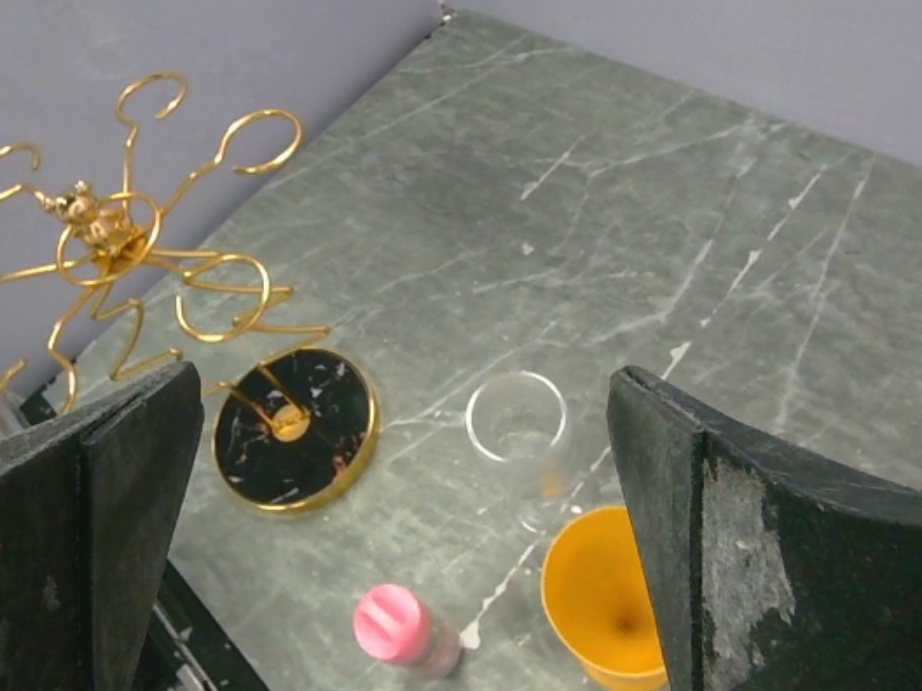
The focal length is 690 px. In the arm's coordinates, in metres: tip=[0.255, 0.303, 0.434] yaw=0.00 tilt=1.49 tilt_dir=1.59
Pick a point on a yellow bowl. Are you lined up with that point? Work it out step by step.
Yellow bowl: at (594, 583)
Spot straight below the gripper: (548, 601)
Offset right in the picture: about 0.023 m
Offset up in the picture: about 0.021 m
Picture right, in the arm's axes = (cos(yaw), sin(yaw)) = (cos(0.00), sin(0.00)) = (1.000, 0.000)
Picture up, in the arm's axes = (-sin(yaw), cos(yaw)) = (0.000, 1.000)
Move = offset right * picture right + offset up * picture up = 0.023 * (1.000, 0.000) + 0.021 * (0.000, 1.000) = (0.023, 0.021) m
New position = tip + move = (0.255, 0.303) + (0.023, 0.021) = (0.278, 0.324) m
Length of the move = sqrt(0.023^2 + 0.021^2) = 0.031 m
Lined up (within 0.02 m)? 0.031 >= 0.02, so no
